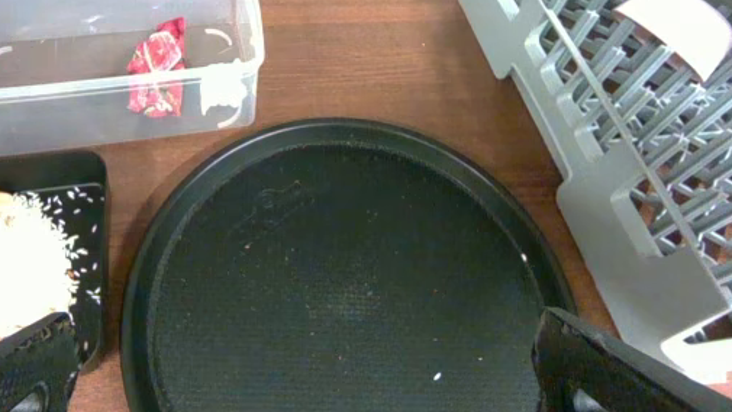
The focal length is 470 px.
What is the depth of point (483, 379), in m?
0.363
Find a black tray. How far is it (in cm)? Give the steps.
Location: (345, 282)
Edge pixels: (131, 273), (560, 273)
Size in pixels = 560 - 131 = 429 px
True size ≈ 35.8 cm
Distance from the camera = focal length × true size / size in pixels = 470 × 35.8 / 429 = 39.2 cm
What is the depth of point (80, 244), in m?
0.399
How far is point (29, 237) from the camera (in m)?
0.393
